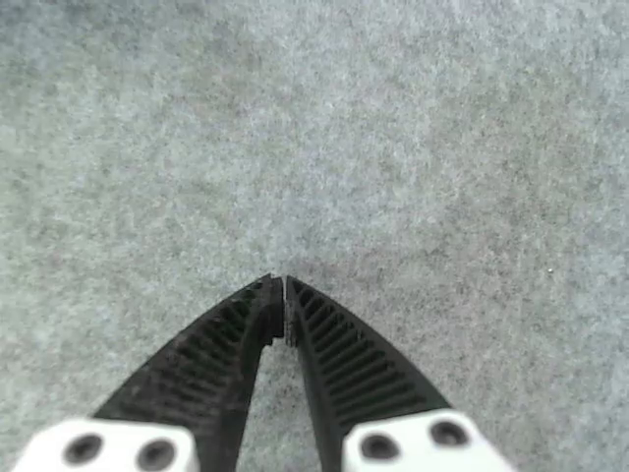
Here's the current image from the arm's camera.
### Compare point (503, 20) with point (407, 392): which one is closer to the camera?
point (407, 392)

### I'd like the distance from the camera to point (463, 302). Round it.
15 cm

### Please tell me the depth of point (545, 265) as seen from the camera. Round it.
15 cm

### At what distance from the camera does point (485, 223) appear? Round it.
15 cm

### Let me know the depth of point (567, 352). Round it.
15 cm

### Give me the direct distance from point (545, 265) to point (16, 401). Round it.
17 cm

